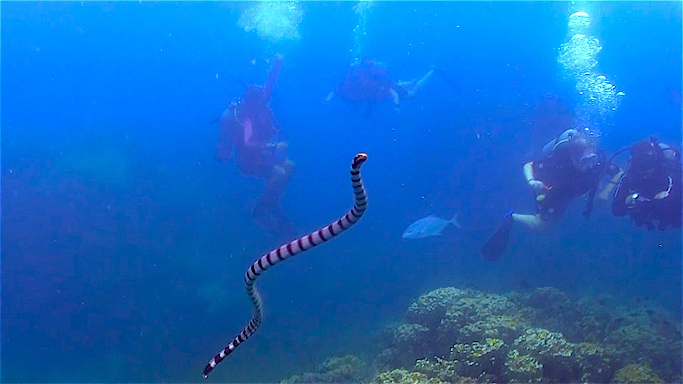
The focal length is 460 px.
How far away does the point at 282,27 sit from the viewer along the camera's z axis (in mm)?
24156

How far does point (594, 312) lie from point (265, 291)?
905 cm

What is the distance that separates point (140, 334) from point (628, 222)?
19623mm

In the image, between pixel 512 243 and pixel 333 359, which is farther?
pixel 512 243

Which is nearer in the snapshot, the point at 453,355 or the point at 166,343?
the point at 453,355

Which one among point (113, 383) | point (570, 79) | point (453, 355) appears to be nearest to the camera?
point (453, 355)

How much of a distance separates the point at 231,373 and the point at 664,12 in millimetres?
36633

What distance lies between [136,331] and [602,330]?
1072cm

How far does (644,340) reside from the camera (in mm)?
6461

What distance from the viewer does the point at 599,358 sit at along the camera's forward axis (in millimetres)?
5590

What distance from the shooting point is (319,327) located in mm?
11727

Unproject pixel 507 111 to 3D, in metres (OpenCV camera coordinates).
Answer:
(9.16, -4.47, 25.44)

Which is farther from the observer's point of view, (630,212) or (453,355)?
(630,212)

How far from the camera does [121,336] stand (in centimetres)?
1205

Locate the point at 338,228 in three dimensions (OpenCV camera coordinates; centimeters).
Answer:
(-2, 32, 409)

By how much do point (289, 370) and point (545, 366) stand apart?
512 cm

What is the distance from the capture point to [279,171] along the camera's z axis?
11.6m

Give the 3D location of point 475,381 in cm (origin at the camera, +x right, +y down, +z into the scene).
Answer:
(152, 215, 523)

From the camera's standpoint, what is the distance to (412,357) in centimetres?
712

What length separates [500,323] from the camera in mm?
6121

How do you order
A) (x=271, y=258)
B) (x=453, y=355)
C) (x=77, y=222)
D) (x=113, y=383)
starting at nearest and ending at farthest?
(x=271, y=258) → (x=453, y=355) → (x=113, y=383) → (x=77, y=222)

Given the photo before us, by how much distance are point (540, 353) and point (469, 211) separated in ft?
54.2

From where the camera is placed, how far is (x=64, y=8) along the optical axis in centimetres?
2425
